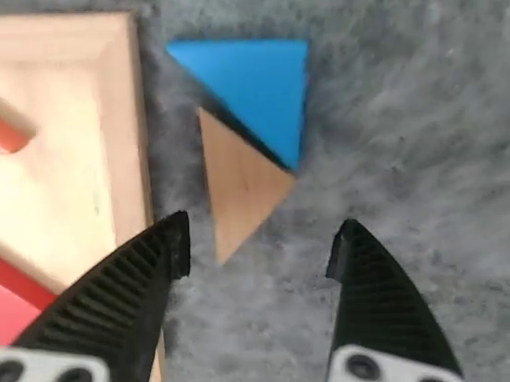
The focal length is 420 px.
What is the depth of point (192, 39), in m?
0.108
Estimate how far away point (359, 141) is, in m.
0.118
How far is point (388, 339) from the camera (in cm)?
8.1
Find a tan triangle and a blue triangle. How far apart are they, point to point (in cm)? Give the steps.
Tan triangle: at (247, 185), depth ≈ 11.5 cm
Blue triangle: at (255, 76), depth ≈ 10.4 cm
Difference in the image plane ≈ 2.8 cm
Depth difference = 11.5 - 10.4 = 1.1 cm
Distance = √(difference in the image plane² + depth difference²) = √(2.8² + 1.1²) = 3.0 cm
